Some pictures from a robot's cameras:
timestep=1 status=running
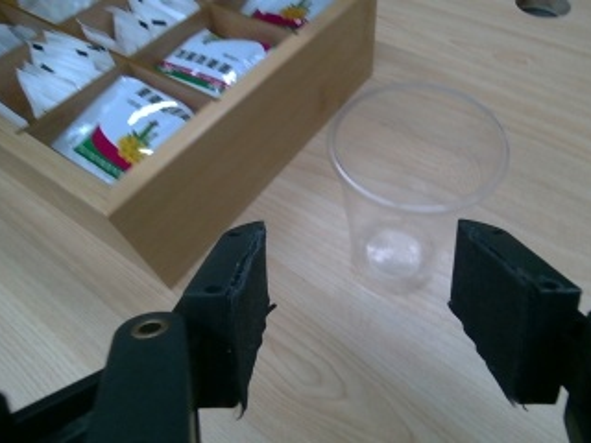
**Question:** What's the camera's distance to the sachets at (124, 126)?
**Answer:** 21.4 cm

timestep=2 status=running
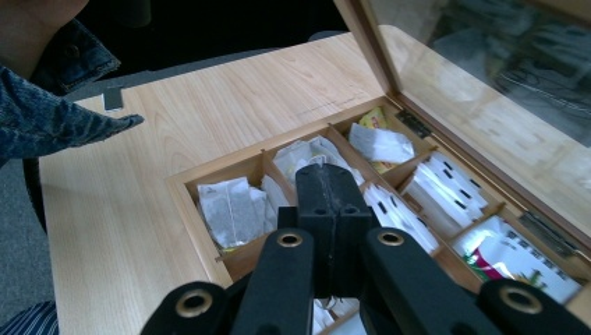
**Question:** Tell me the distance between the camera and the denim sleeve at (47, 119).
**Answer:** 18.9 cm

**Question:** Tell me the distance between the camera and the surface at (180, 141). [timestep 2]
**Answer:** 35.3 cm

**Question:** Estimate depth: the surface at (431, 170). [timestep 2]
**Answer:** 26.8 cm

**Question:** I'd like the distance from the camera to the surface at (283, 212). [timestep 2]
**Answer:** 9.2 cm

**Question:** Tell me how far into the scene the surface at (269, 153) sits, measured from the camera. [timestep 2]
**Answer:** 25.6 cm

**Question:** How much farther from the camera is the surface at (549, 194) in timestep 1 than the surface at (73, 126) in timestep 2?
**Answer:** 4.3 cm

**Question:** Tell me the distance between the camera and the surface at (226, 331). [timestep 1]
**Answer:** 7.2 cm

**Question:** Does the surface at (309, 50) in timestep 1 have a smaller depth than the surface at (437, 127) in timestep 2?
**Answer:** yes

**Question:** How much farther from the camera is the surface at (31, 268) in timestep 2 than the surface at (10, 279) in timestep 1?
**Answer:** 58.7 cm

